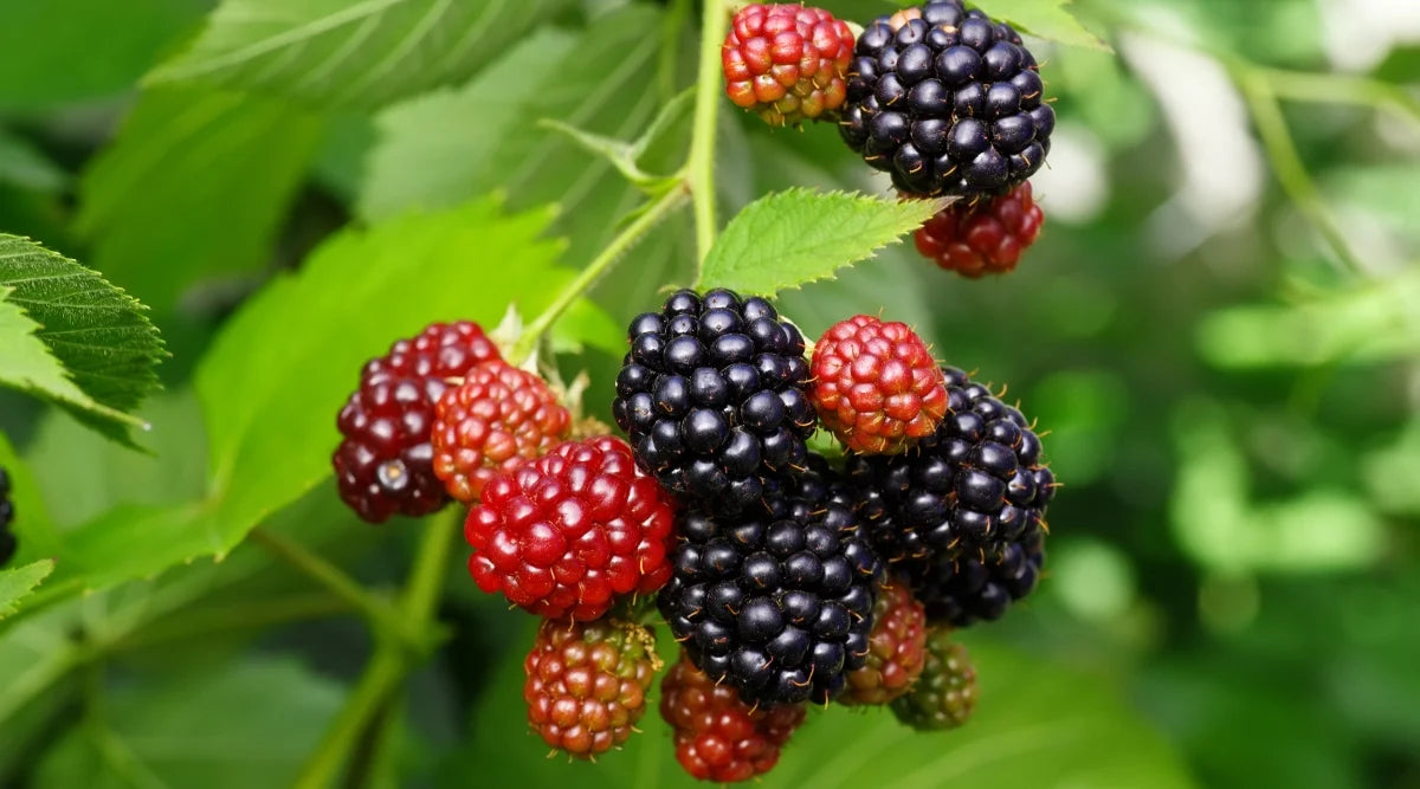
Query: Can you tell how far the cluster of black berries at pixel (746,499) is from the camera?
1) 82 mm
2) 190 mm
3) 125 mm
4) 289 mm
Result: 2
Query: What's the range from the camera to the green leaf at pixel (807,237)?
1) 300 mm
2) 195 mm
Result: 2
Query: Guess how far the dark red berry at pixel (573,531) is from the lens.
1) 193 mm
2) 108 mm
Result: 1
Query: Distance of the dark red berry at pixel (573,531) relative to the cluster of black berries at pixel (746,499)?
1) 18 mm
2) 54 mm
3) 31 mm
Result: 1
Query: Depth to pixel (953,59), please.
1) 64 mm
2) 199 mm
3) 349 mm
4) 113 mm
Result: 2
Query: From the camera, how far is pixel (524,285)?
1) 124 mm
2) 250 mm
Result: 2
